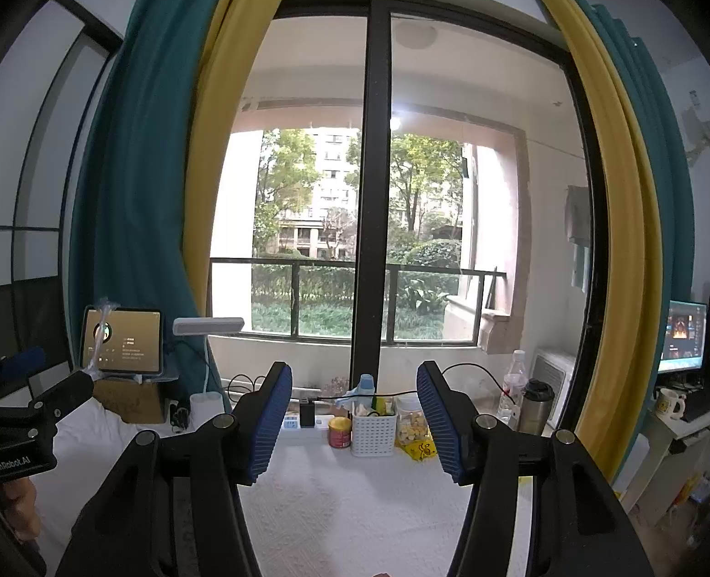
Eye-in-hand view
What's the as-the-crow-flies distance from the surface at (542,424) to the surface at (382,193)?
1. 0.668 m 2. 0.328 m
1
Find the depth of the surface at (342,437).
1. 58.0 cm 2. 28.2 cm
1
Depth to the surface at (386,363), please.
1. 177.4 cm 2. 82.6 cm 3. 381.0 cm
2
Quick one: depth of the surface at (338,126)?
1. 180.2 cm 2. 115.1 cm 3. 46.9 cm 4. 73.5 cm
4
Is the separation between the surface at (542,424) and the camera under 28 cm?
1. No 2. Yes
1
